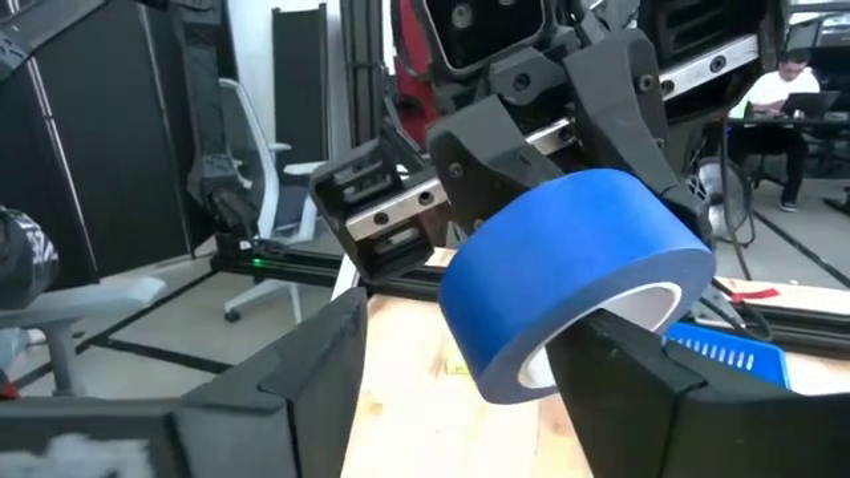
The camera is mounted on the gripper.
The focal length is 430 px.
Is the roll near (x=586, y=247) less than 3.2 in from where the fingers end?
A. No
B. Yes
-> B.
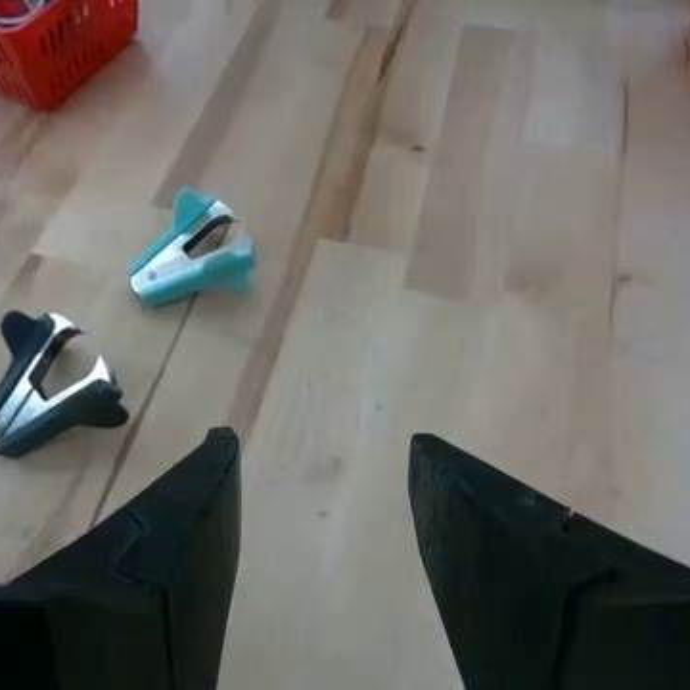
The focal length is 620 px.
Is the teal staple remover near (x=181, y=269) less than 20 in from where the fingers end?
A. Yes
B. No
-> A.
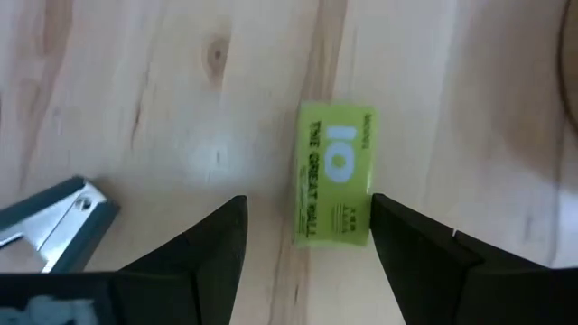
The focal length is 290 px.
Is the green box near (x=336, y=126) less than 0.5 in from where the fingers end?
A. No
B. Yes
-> A.
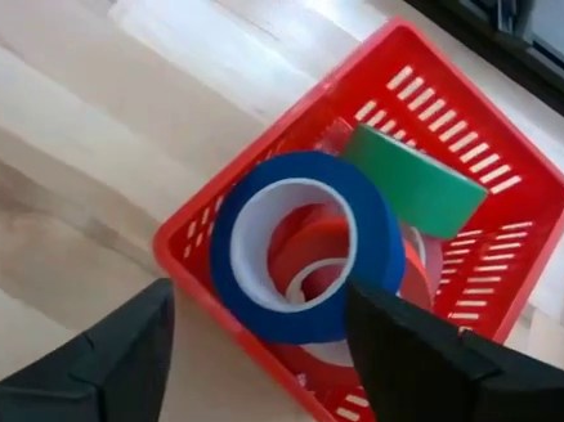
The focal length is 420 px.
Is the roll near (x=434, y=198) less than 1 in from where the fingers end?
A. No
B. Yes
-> A.
